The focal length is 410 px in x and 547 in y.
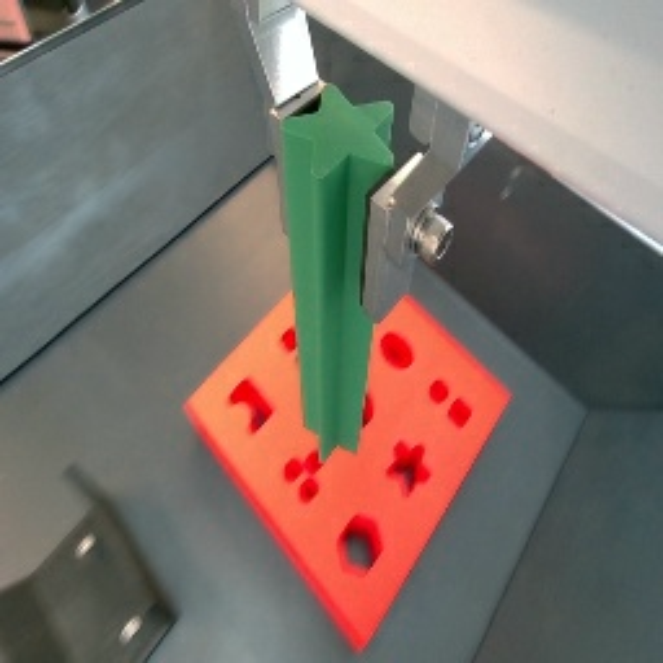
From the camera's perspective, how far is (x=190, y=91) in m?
0.543

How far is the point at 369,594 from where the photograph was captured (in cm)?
33.1

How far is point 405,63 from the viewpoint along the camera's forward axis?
0.270ft

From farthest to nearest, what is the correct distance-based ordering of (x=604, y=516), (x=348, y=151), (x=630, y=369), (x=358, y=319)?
(x=630, y=369)
(x=604, y=516)
(x=358, y=319)
(x=348, y=151)

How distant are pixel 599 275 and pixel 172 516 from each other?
45.8cm

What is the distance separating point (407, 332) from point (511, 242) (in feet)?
0.450

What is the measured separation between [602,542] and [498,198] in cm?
26.6

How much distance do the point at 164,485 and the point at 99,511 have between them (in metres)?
0.075

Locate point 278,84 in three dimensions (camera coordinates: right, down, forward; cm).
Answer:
(-1.5, -5.9, 12.9)

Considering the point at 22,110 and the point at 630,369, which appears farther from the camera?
the point at 22,110

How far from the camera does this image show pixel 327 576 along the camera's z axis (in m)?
0.336

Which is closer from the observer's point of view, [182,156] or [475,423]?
[475,423]

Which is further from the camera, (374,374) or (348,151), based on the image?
(374,374)

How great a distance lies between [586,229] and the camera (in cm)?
38.4

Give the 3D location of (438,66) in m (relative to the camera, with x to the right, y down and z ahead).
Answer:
(0.022, -0.038, 0.077)

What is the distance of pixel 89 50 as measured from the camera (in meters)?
0.481

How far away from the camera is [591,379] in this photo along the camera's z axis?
1.442ft

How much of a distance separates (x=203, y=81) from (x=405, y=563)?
513mm

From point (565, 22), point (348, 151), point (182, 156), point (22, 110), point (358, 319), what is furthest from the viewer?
point (182, 156)

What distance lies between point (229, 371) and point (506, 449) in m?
0.303

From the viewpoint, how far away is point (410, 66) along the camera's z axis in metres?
0.082

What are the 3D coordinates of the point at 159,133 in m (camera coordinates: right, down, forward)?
(-0.216, -0.195, 0.526)

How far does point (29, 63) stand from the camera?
0.454 m
